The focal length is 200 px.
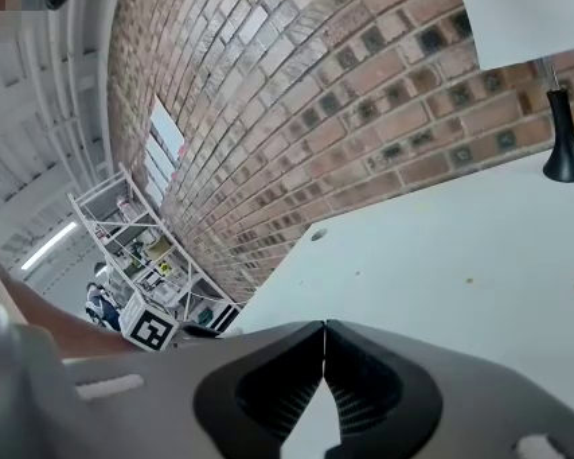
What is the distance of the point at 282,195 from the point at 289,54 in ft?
1.468

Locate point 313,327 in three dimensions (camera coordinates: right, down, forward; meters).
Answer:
(0.012, 0.049, 0.096)

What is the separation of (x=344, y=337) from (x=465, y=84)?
18.42 inches

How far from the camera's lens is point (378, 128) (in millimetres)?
401

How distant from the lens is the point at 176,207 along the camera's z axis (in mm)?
1528

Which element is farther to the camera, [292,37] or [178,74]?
[178,74]

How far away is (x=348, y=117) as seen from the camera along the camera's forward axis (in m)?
0.428

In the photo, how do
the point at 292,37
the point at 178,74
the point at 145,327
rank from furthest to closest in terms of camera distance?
the point at 178,74 > the point at 292,37 > the point at 145,327

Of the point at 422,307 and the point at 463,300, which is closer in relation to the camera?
the point at 463,300

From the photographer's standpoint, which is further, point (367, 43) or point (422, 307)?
point (367, 43)

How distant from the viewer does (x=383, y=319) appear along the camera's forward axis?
0.226 metres

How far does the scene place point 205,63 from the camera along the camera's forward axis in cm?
56.8

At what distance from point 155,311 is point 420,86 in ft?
2.035

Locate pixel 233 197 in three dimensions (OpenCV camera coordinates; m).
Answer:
(-0.251, -0.147, 0.937)

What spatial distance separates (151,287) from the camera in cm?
201.9

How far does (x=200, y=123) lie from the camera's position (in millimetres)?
762

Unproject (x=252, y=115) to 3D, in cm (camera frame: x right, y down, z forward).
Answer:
(-11.9, -35.6, 59.2)

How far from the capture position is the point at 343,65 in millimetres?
358

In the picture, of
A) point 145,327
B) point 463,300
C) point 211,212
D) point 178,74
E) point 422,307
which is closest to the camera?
point 463,300

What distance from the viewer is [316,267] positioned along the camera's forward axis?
451mm

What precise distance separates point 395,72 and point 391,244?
35.1 centimetres

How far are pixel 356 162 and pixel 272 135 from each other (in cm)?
27.7

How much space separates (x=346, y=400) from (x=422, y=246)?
0.279 m
